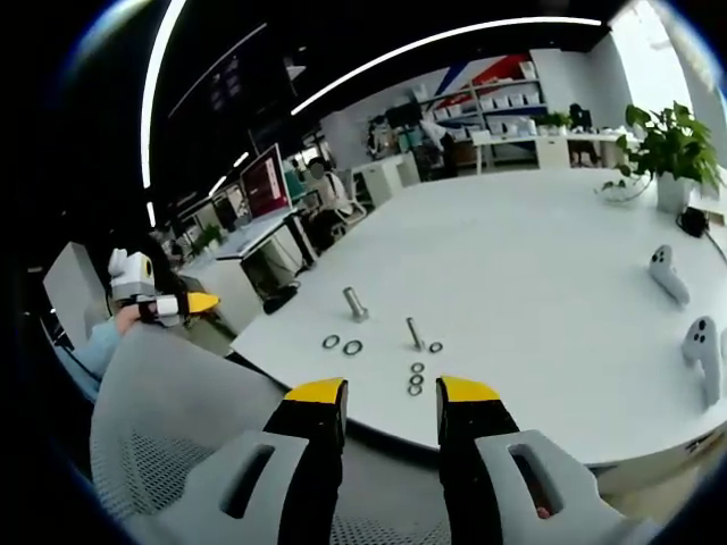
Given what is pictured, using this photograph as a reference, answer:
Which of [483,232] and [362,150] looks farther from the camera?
[362,150]

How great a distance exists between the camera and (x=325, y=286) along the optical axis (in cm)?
61.9

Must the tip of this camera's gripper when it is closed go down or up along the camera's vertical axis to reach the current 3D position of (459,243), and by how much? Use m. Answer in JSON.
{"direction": "up", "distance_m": 0.129}

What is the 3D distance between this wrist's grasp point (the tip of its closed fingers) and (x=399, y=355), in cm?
22.7

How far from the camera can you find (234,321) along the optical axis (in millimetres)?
2019

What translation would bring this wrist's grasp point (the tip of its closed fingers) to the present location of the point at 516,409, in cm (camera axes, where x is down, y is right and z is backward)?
(9.7, 14.1, -7.8)

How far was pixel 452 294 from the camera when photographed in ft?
1.374

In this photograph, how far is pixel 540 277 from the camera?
14.27 inches

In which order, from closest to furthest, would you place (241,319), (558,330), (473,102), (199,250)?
(558,330) < (241,319) < (199,250) < (473,102)

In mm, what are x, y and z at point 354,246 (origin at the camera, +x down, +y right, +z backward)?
(-86, -83, -786)

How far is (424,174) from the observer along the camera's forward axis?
14.143 ft

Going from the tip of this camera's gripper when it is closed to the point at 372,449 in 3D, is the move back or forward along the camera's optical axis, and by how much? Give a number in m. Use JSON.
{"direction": "forward", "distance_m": 0.108}

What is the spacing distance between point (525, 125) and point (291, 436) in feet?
12.231

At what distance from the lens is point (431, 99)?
4710 mm

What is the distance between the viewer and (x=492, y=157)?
173.72 inches

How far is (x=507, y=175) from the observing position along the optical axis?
966mm

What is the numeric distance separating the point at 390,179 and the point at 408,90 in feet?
10.684

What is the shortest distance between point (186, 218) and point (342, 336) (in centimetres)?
558.8

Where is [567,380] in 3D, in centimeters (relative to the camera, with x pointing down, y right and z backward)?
(12.8, 22.2, -19.9)

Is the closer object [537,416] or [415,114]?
[537,416]

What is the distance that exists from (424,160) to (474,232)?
422.4cm

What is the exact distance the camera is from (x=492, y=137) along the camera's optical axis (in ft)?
8.326

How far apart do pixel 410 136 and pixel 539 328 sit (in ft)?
14.833

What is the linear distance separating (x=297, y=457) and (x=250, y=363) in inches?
19.93

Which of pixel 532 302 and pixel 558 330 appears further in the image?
pixel 532 302

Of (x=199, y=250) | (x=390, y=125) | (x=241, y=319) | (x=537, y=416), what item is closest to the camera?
(x=537, y=416)

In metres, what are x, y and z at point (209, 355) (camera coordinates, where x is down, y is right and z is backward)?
(0.138, -0.284, -0.308)
